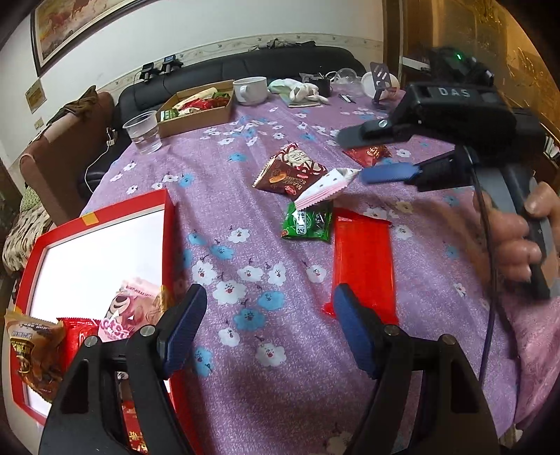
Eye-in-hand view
I want to know how far the red-rimmed white box @ (105, 245) is from the small crinkle-edged foil sachet @ (324, 191).
=> Roughly 25 cm.
Checking: how far is the flat red packet @ (362, 261) from the green wrapper @ (307, 224)?
=> Roughly 6 cm.
Which one is more in the foreground, the green wrapper @ (307, 224) or the surface at (358, 288)?
=> The surface at (358, 288).
Which object, the surface at (252, 314) or the small crinkle-edged foil sachet @ (324, 191), has more distance to the camera?
=> The small crinkle-edged foil sachet @ (324, 191).
how far away is the flat red packet @ (362, 261) from the camera in this shot
=> Roughly 17 cm.
Estimate how far from the lens the red-rimmed white box @ (105, 245) is.
=> Roughly 20 cm.
Which is farther from the spot the photo was taken from, the surface at (188, 277) or the surface at (261, 375)?
=> The surface at (188, 277).
How far back from the lens is the surface at (315, 290)?
=> Roughly 16 cm.
